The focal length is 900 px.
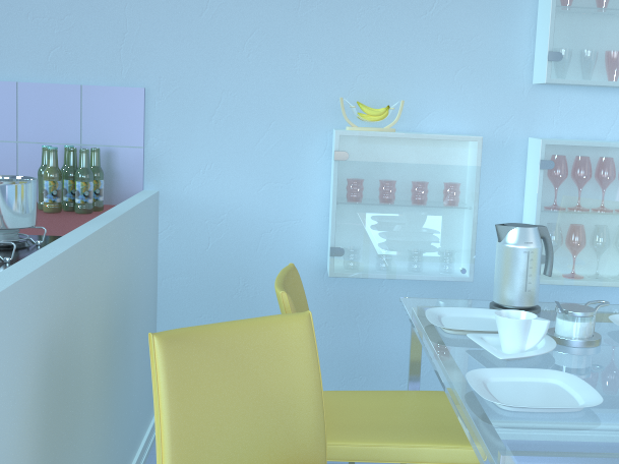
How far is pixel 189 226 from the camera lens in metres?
2.91

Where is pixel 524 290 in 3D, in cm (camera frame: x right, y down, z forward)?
(55, 15, 227)

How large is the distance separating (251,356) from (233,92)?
137 centimetres

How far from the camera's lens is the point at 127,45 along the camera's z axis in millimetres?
2825

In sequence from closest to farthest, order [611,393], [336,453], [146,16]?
[611,393], [336,453], [146,16]

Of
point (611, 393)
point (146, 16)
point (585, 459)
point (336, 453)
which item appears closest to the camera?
point (585, 459)

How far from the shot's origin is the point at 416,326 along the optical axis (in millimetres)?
2122

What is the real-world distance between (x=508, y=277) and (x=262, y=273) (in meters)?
0.93

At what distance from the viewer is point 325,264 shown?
2.93 metres

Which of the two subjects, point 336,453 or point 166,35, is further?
point 166,35

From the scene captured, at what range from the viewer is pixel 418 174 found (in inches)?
108

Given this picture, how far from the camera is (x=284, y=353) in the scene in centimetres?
170

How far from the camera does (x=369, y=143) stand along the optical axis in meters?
2.72

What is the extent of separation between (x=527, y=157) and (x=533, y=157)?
7 centimetres

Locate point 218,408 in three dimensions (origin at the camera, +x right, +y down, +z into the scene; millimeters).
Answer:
(-161, 312, 1608)

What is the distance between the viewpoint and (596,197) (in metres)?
2.75

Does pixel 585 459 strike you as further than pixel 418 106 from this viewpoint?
No

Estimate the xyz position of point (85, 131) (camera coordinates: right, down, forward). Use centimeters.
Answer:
(-70, -31, 285)

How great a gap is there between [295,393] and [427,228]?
1.17m

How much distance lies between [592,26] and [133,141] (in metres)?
1.45

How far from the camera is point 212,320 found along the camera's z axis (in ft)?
9.69

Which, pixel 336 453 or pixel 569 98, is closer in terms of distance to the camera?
pixel 336 453

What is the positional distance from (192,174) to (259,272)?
38cm
